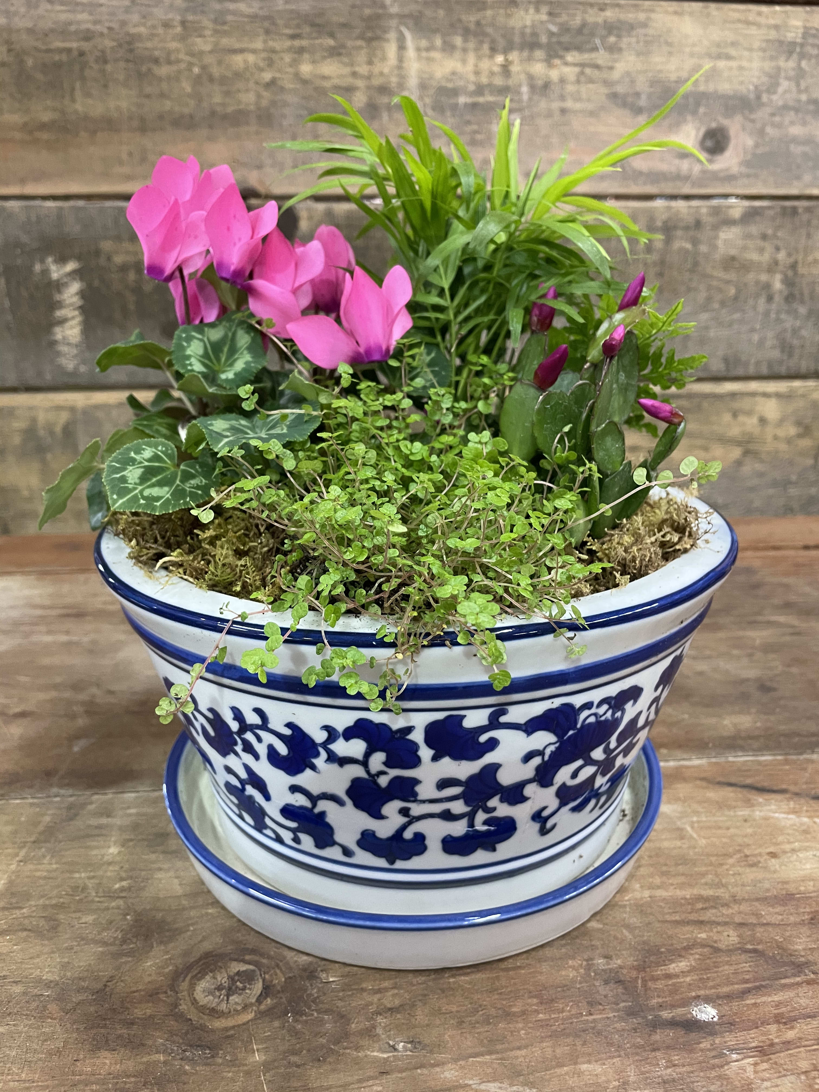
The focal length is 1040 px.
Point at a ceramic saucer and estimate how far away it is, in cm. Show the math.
Pixel: (405, 911)
Edge pixels: (200, 876), (610, 893)
Apparent size = √((610 - 200)² + (893 - 876)²) = 410 px
Actual size ≈ 17.3 cm
Depth = focal length × actual size / apparent size = 1040 × 17.3 / 410 = 43.9 cm
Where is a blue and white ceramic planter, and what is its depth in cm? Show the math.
Pixel: (441, 739)
Edge pixels: (192, 739), (651, 722)
Apparent size = √((651 - 192)² + (739 - 722)²) = 459 px
Actual size ≈ 17.7 cm
Depth = focal length × actual size / apparent size = 1040 × 17.7 / 459 = 40.1 cm
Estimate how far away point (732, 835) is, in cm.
50.4
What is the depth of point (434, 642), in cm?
36.7
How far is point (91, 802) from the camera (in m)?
0.53
